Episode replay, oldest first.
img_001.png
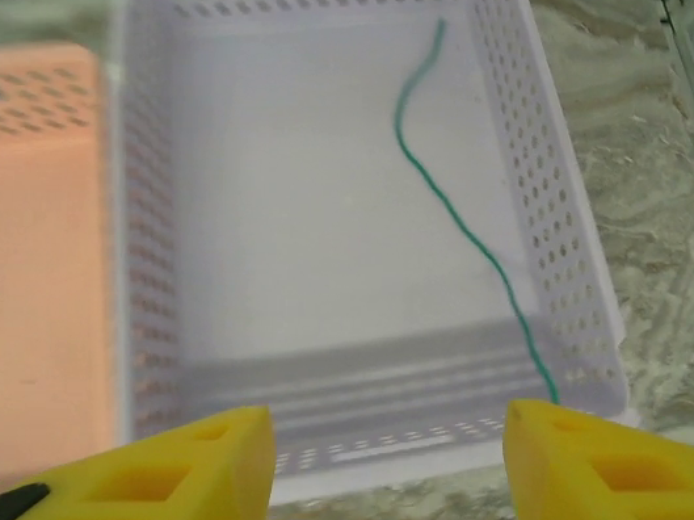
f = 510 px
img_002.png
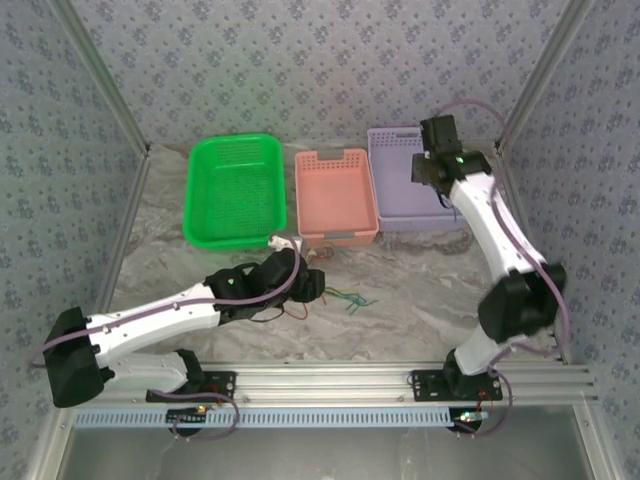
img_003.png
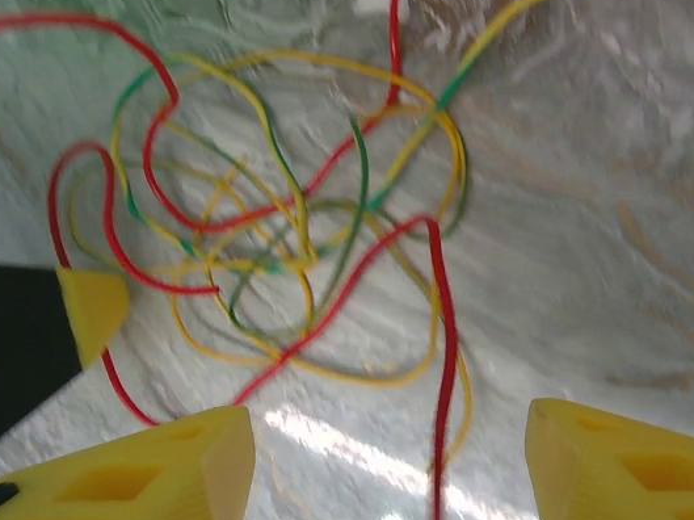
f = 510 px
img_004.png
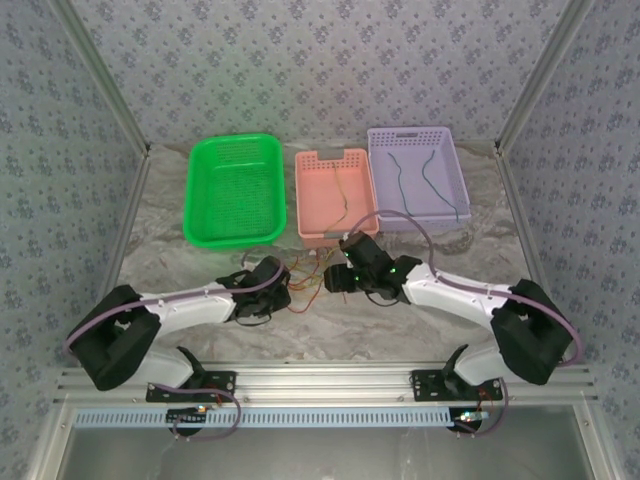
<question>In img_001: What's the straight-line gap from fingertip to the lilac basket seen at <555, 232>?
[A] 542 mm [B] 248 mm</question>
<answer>[B] 248 mm</answer>
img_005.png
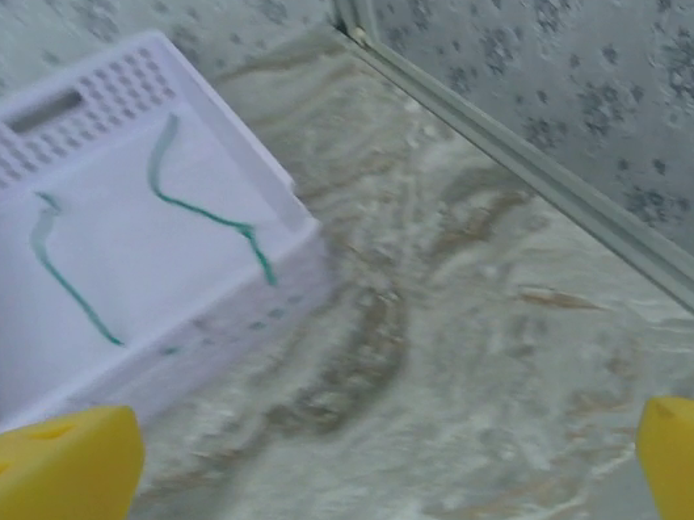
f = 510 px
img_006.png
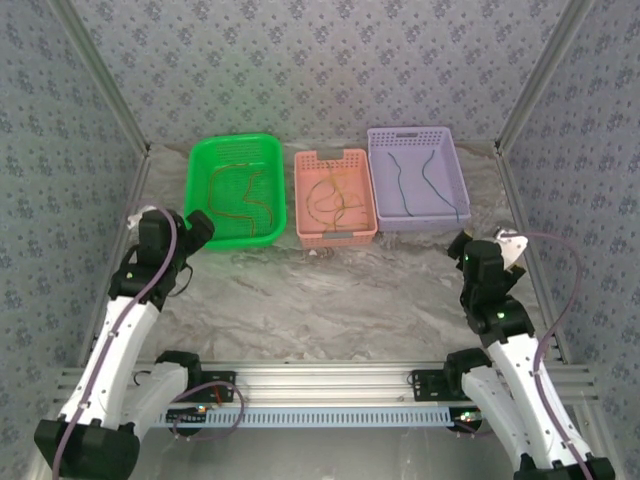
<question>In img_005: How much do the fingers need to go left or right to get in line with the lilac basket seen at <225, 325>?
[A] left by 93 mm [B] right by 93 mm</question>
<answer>[A] left by 93 mm</answer>
